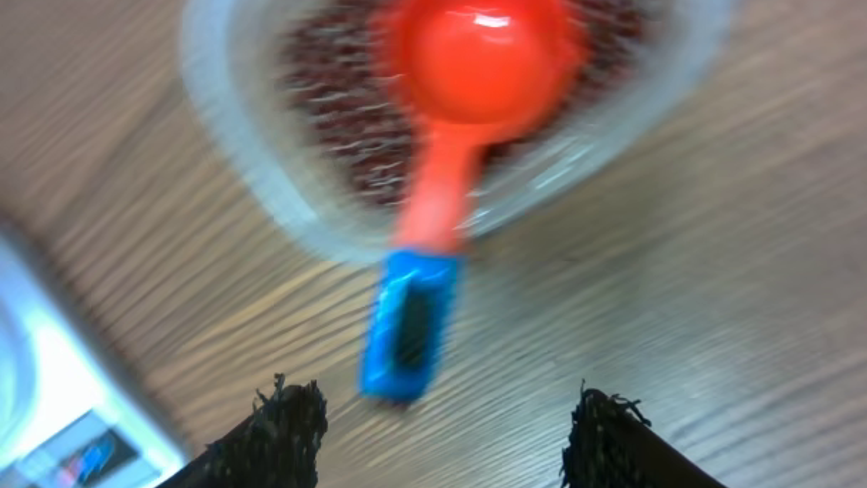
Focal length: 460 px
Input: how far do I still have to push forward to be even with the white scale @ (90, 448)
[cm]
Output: 12.0cm
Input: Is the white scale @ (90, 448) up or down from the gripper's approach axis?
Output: down
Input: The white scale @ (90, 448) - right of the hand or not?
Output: no
